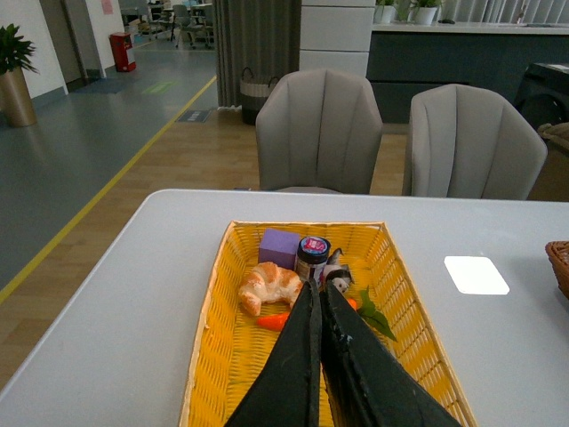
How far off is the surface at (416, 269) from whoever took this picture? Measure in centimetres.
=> 62.8 centimetres.
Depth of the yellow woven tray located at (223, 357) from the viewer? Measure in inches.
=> 17.1 inches.
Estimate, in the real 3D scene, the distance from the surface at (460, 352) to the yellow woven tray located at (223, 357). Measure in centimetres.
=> 31.9 centimetres.
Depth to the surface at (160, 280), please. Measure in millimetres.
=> 599 millimetres.
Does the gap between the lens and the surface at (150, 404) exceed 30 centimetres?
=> Yes.
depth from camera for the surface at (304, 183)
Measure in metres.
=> 1.303 metres.
